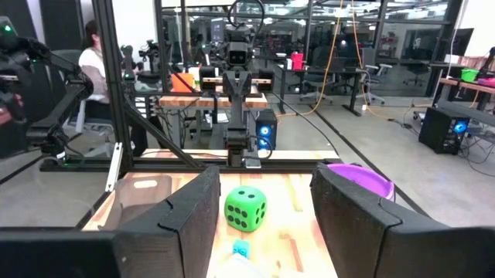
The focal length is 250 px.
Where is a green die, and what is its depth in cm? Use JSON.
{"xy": [244, 208], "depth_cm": 56.3}
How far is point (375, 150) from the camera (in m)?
2.905
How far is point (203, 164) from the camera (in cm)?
84.1
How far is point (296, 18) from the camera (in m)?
4.194
